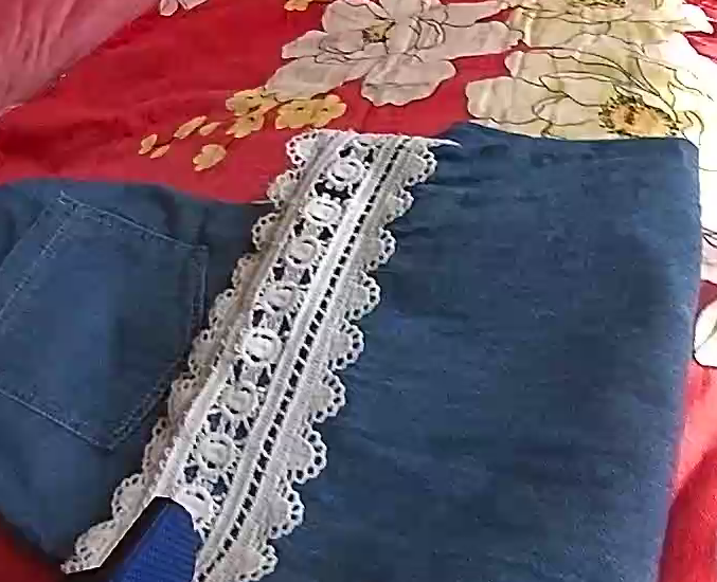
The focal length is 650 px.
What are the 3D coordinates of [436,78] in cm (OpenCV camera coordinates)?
(4.2, -12.0, 35.3)

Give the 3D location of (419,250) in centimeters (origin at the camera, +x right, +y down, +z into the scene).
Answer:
(2.2, -1.4, 23.0)

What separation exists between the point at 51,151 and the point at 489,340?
1.380 ft

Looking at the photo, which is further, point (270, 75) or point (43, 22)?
point (43, 22)

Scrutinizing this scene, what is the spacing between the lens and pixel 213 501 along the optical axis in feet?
0.644

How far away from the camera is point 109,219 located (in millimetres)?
304

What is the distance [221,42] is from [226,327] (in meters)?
0.318

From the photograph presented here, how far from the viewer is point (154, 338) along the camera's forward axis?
26.4 centimetres

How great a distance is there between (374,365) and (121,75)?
404 mm

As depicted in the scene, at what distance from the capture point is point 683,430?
183 millimetres

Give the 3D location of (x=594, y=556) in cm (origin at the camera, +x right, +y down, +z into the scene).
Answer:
(6.2, 7.1, 15.6)

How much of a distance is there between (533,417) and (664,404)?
4.0 centimetres

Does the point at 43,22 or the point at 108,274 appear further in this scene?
the point at 43,22

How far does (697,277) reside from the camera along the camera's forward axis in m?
0.198

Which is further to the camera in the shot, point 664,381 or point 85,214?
point 85,214

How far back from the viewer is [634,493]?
0.162 meters

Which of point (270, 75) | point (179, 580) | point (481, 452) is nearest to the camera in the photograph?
point (179, 580)

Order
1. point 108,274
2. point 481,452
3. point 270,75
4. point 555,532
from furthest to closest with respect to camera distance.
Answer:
point 270,75
point 108,274
point 481,452
point 555,532

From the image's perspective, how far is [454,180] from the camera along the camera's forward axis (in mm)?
245

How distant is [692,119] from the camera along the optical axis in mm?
290

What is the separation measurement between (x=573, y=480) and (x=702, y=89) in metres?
0.246

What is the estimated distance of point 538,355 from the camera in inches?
7.77

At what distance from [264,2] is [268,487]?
1.342 feet
